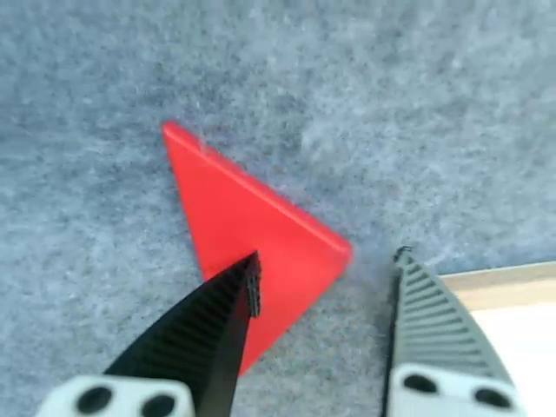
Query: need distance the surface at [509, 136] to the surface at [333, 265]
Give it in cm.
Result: Around 6.1 cm, point to point.
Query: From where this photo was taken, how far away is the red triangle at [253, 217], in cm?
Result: I'd say 11.6 cm.
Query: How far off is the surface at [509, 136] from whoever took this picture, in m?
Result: The surface at [509, 136] sits about 0.108 m away.
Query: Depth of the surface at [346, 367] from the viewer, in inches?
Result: The camera is 5.8 in from the surface at [346, 367].
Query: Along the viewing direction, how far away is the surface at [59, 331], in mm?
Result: Roughly 140 mm from the viewpoint.
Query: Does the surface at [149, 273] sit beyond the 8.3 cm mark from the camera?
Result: Yes.
